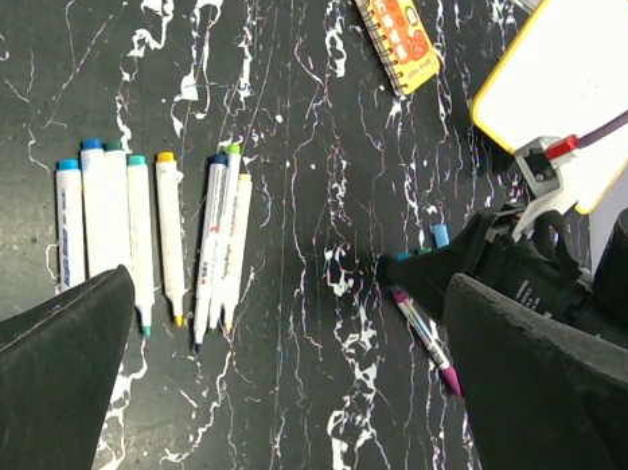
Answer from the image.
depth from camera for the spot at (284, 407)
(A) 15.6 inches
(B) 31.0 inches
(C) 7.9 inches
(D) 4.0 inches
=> A
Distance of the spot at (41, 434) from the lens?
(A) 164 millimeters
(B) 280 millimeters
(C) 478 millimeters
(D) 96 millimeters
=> D
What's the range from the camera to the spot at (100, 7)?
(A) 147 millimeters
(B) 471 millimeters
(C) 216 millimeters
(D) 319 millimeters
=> D
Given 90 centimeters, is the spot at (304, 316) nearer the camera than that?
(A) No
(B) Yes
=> B
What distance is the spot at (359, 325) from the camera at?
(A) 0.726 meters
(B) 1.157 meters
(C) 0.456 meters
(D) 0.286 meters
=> C
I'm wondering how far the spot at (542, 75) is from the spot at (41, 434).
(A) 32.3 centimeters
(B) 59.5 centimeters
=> B
